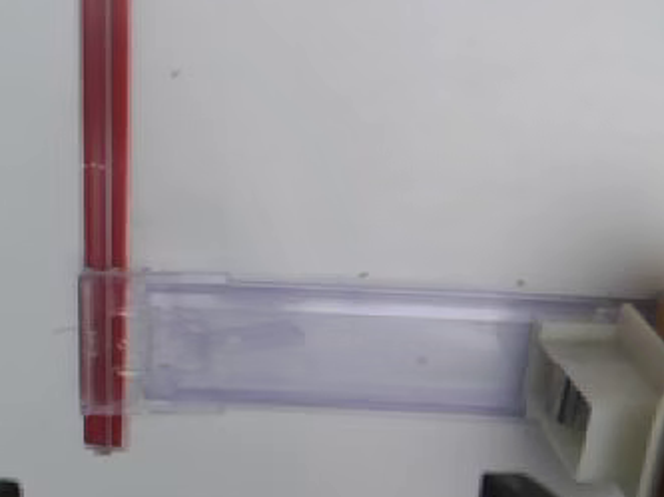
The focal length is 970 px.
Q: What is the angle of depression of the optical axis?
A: 71°.
